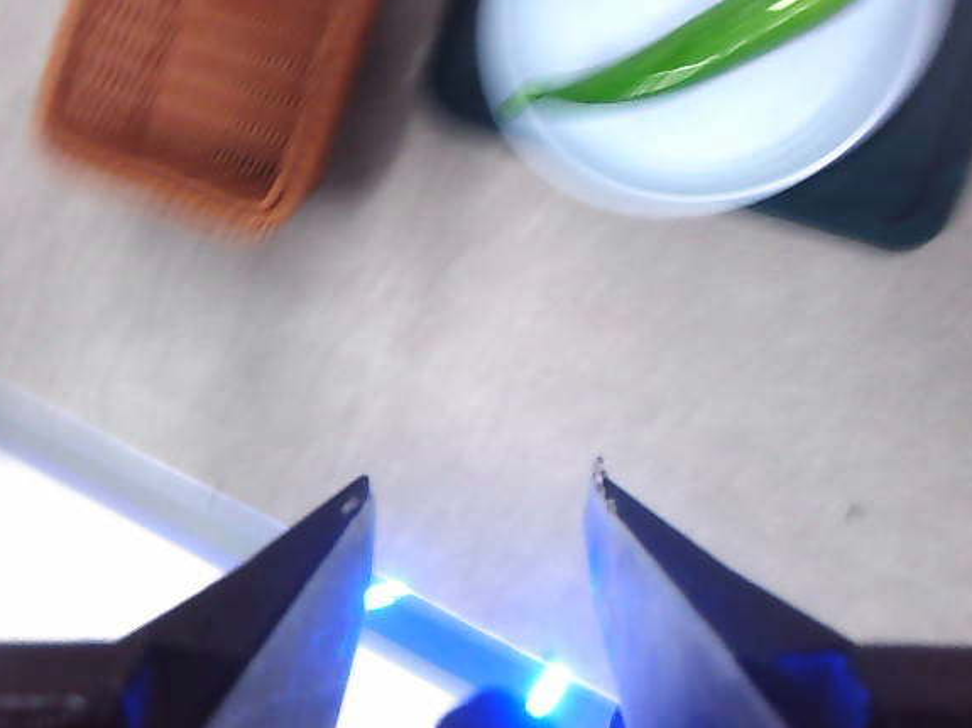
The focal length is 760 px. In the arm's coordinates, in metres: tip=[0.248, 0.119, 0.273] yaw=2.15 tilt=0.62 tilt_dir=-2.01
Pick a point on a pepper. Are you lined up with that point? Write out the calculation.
Pepper: pixel (790, 0)
Where the gripper would land if it went straight down: (669, 487)
Offset right in the image ≈ 0.061 m
Offset up in the image ≈ 0.210 m
Image right, in the arm's axes = (cos(yaw), sin(yaw)) = (cos(2.15), sin(2.15)) = (-0.547, 0.837)
Image up, in the arm's axes = (-sin(yaw), cos(yaw)) = (-0.837, -0.547)
Move = offset right × image right + offset up × image up = 0.061 × (-0.547, 0.837) + 0.210 × (-0.837, -0.547) = (-0.209, -0.064) m
Target = tip + move = (0.248, 0.119) + (-0.209, -0.064) = (0.039, 0.055) m
Distance to move = √((-0.209)² + (-0.064)²) = 0.219 m
Lined up (within 0.02 m)? 0.219 ≥ 0.02, so no
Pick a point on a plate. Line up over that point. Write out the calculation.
Plate: pixel (714, 147)
Where the gripper would land if it went straight down: (669, 487)
Offset right in the image ≈ 0.026 m
Offset up in the image ≈ 0.162 m
Image right, in the arm's axes = (cos(yaw), sin(yaw)) = (cos(2.15), sin(2.15)) = (-0.547, 0.837)
Image up, in the arm's axes = (-sin(yaw), cos(yaw)) = (-0.837, -0.547)
Move = offset right × image right + offset up × image up = 0.026 × (-0.547, 0.837) + 0.162 × (-0.837, -0.547) = (-0.150, -0.067) m
Target = tip + move = (0.248, 0.119) + (-0.150, -0.067) = (0.098, 0.052) m
Distance to move = √((-0.150)² + (-0.067)²) = 0.164 m
Lined up already (within 0.02 m)? 0.164 ≥ 0.02, so no
